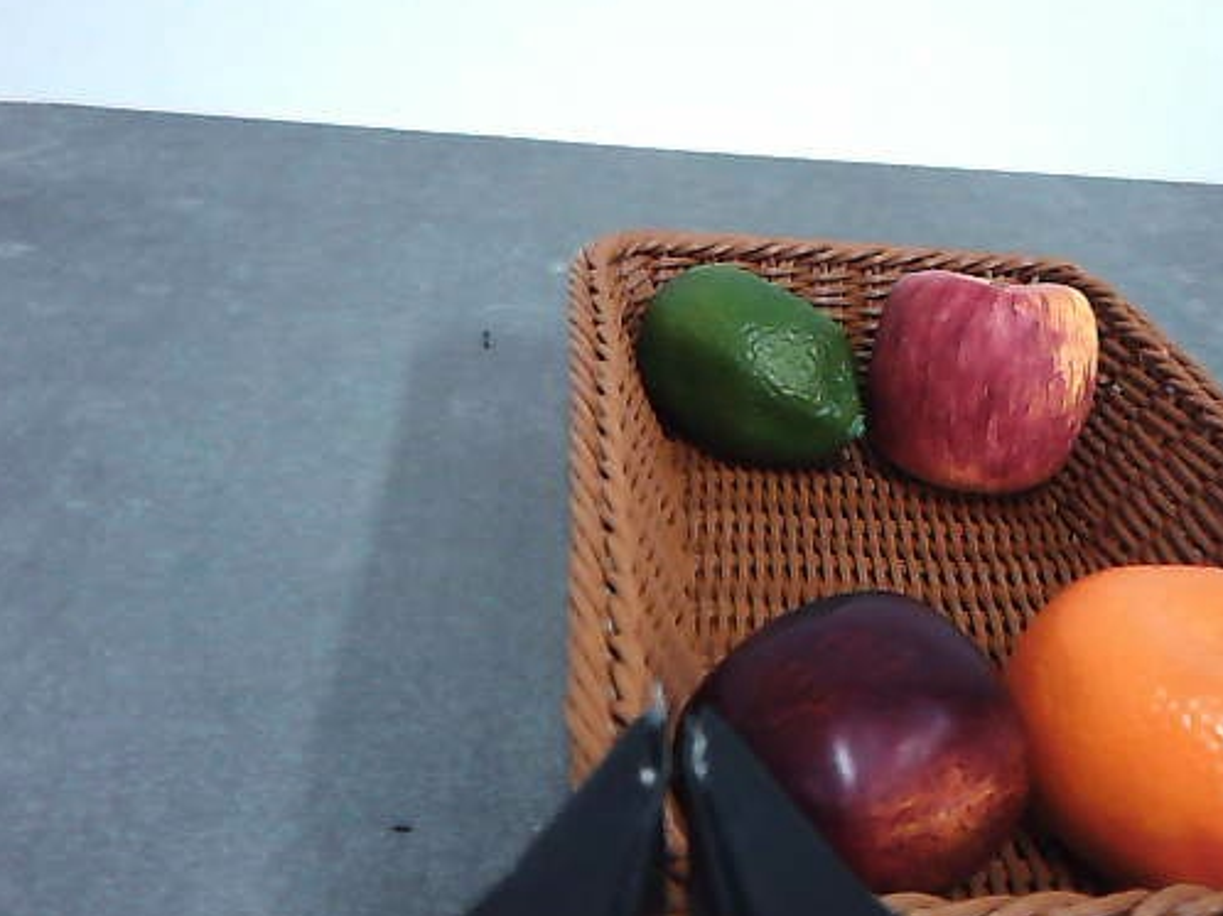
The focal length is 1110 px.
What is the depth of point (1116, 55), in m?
0.71
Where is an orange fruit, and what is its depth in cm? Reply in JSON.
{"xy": [1204, 725], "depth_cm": 21.2}
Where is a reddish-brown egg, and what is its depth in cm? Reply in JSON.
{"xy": [863, 737], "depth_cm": 19.9}
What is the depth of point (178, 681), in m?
0.29
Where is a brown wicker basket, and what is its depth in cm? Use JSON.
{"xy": [632, 534], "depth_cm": 24.8}
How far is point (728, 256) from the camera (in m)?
0.41
